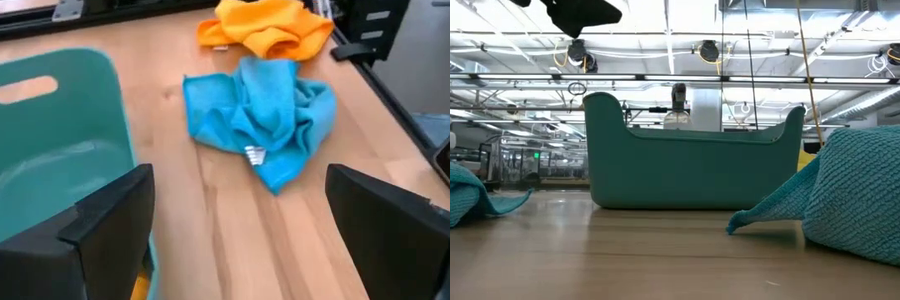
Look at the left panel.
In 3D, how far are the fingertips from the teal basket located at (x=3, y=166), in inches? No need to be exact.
13 inches
